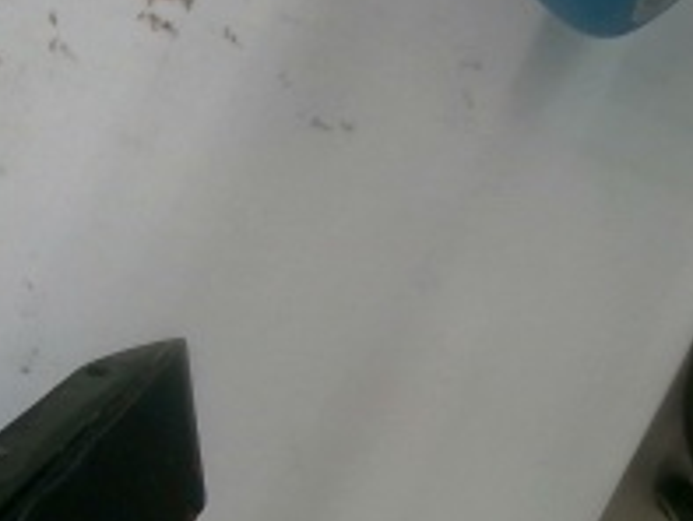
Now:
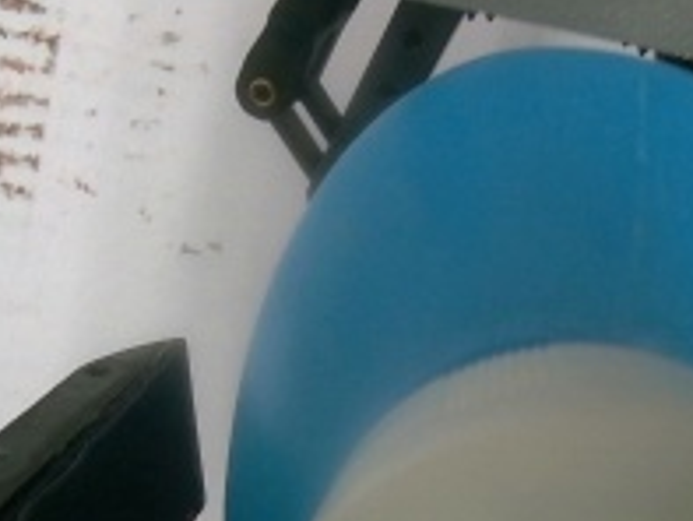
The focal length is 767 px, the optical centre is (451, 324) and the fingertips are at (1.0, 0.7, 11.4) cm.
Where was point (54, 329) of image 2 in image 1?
[160, 174]
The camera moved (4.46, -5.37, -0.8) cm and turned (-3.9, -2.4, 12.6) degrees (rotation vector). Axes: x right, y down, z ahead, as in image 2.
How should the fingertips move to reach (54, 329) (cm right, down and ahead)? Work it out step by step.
Match in image 1: (160, 174)
Lens distortion: small
Corrected for the turn = (160, 174) rotated by (3.9, 2.4, -12.6) degrees = (161, 186)
Shift in y = 186 - 329 = -143 px
Pixels from centre = 186 - 324 = -138 px
Depth = (focal length × move down - pixels from centre × move ahead) / shift = (767 × (-5.37) - (-138) × (-0.8)) / (-143) = (-4118.79 - 110.4) / (-143) = -4229.19 / (-143) = 29.6 cm
Right of the camera = (x - centre x) × depth / focal length = (54 - 451) × 29.6 / 767 = -15.3 cm
Down from the camera = (y - centre y) × depth / focal length = (329 - 324) × 29.6 / 767 = 0.2 cm
From the fingertips = (right, down, depth) - fingertips = (-15.3, 0.2, 29.6) - (1.0, 0.7, 11.4) = (-16.3, -0.5, 18.2) cm
Between the fingers? no
